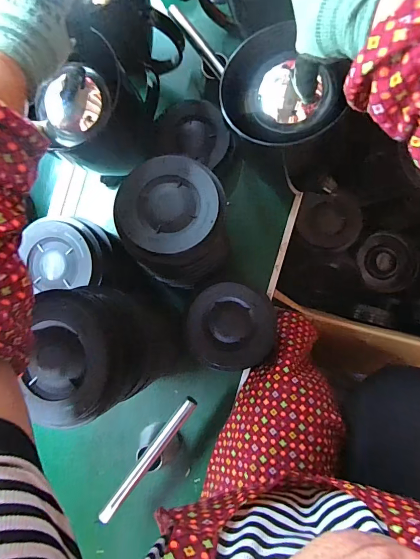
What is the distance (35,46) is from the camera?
0.988ft

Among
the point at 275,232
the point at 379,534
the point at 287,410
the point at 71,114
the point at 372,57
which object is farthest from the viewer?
the point at 275,232

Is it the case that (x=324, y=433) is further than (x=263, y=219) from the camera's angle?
No

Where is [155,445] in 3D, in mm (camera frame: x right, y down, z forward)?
(-72, 220, 479)

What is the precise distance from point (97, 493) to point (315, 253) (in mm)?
523

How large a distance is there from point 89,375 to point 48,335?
0.172 ft

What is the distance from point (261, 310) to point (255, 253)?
9.9cm

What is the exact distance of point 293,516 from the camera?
316mm

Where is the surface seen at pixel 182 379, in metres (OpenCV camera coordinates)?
(-0.041, 0.150, 0.540)

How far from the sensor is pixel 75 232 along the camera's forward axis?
435 mm

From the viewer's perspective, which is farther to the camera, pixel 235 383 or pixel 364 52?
pixel 235 383

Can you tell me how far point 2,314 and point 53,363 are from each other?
9.9 cm

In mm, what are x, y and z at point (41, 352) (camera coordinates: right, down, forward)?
(-151, 66, 324)

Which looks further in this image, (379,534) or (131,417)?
(131,417)

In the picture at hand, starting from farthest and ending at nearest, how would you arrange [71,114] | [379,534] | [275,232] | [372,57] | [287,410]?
[275,232]
[287,410]
[71,114]
[379,534]
[372,57]

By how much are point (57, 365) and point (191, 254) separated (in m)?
0.254

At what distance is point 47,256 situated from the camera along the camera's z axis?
0.450 m

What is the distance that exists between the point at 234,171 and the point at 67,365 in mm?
357

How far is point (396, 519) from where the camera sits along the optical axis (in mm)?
277

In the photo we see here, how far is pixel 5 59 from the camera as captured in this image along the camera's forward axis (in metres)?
0.280

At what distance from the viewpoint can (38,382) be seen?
32.3 centimetres

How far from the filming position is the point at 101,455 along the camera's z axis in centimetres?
55.1

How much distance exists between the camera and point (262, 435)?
0.441 metres
